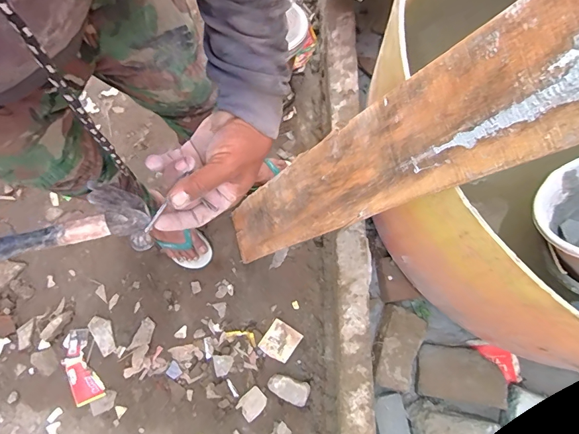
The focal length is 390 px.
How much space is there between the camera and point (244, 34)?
37.8 centimetres

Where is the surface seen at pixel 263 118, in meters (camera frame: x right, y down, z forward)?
(-0.028, -0.106, 0.422)

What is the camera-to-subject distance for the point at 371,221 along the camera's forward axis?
40.59 inches

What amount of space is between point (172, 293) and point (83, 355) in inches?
12.16

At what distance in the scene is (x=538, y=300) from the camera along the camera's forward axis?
52.9cm

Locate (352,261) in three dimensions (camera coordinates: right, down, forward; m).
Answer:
(0.142, 0.102, 0.894)

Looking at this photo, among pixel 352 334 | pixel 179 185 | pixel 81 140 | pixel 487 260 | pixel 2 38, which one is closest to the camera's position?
pixel 2 38

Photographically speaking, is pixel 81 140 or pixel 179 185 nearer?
pixel 179 185

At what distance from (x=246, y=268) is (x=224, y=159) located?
0.822m

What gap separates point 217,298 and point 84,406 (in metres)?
0.481

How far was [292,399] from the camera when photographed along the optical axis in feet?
3.521

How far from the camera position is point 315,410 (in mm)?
1097

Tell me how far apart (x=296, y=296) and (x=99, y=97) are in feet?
3.004

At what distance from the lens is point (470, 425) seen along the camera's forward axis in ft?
3.024

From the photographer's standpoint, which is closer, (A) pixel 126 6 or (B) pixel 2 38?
(B) pixel 2 38

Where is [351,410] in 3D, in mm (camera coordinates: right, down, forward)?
(131, 410, 833)

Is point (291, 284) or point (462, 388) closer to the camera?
point (462, 388)

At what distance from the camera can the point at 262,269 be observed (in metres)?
1.198

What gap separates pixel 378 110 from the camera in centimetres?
61.9

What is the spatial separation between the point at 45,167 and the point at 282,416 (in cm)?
88.1

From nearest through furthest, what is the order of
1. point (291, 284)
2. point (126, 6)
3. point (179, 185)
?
point (179, 185) → point (126, 6) → point (291, 284)

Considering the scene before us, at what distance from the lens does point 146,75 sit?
2.075ft

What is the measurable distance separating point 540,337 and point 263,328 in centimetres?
72.5
